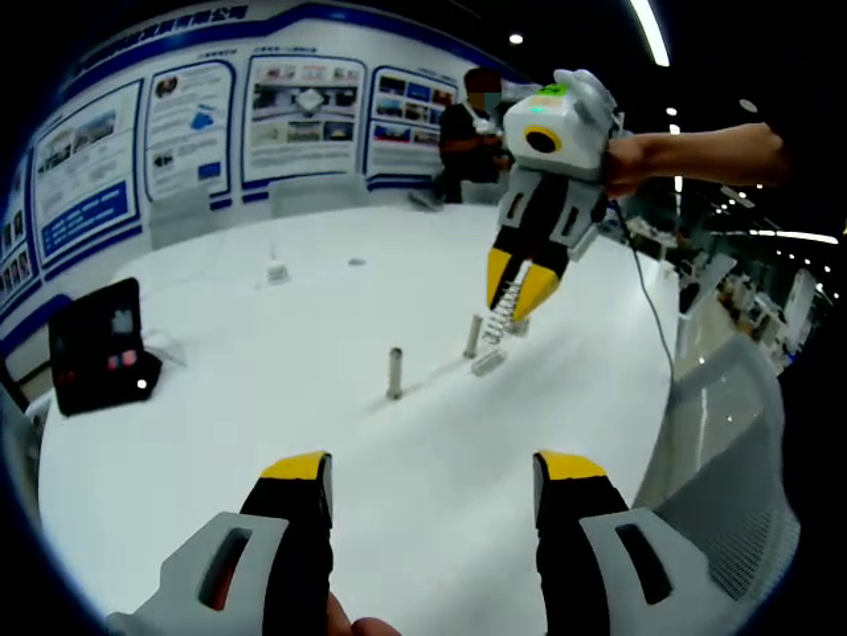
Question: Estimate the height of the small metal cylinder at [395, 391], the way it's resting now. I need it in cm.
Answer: 5.7 centimetres.

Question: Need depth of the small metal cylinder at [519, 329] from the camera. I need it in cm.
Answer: 40.0 centimetres.

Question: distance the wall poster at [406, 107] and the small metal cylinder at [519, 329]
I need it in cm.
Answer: 248.7 centimetres.

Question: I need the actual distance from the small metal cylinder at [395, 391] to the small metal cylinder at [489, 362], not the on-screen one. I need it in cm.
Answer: 12.7 centimetres.

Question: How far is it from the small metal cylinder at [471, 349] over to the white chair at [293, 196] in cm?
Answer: 95.6 centimetres.

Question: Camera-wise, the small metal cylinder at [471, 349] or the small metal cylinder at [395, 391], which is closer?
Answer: The small metal cylinder at [395, 391].

